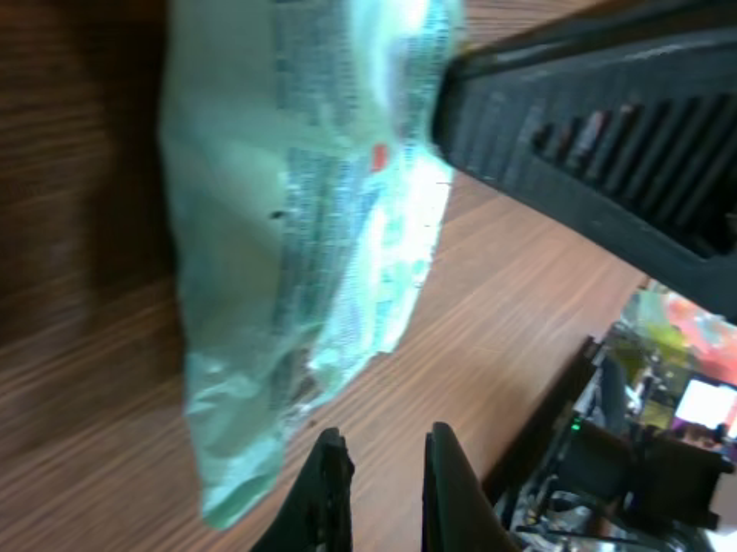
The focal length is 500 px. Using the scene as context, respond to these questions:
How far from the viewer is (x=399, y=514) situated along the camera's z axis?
0.27 m

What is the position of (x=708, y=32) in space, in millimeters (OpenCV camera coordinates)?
(51, -37, 72)

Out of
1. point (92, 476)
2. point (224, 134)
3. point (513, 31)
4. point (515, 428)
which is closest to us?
point (224, 134)

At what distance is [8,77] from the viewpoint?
7.5 centimetres

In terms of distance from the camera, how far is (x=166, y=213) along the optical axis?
102mm

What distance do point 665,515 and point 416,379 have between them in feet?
0.99

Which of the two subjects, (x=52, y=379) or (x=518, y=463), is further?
(x=518, y=463)

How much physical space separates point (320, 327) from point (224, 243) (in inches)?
1.03

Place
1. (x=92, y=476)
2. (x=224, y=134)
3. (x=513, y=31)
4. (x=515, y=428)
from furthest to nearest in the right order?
(x=515, y=428)
(x=513, y=31)
(x=92, y=476)
(x=224, y=134)

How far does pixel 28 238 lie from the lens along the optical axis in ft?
0.28

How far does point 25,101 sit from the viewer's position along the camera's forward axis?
7.8cm

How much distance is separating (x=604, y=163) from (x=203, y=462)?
0.326ft

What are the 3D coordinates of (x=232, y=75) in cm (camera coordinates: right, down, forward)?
(-2.2, -3.2, 8.2)

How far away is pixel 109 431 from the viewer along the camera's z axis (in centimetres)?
11.0

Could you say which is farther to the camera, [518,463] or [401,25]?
[518,463]

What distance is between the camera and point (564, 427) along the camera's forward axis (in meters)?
0.45

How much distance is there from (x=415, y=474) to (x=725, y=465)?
28.8 cm

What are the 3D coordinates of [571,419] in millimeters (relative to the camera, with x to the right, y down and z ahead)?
(192, 136, 457)

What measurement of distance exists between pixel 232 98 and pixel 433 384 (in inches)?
7.35

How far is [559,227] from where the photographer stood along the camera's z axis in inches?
12.35

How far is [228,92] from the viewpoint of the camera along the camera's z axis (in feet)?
0.27

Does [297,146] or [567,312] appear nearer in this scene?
[297,146]
